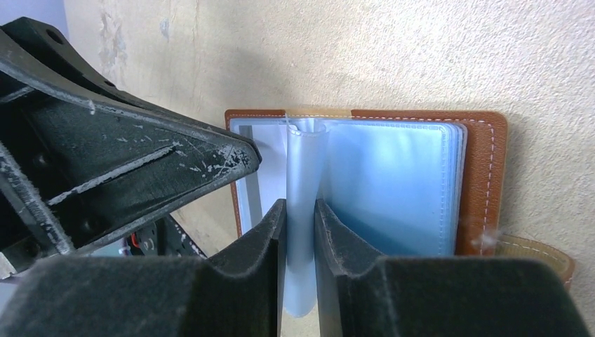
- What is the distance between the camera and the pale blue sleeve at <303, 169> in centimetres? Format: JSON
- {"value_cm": 13.6}
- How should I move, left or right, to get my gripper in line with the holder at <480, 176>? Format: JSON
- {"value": "right"}
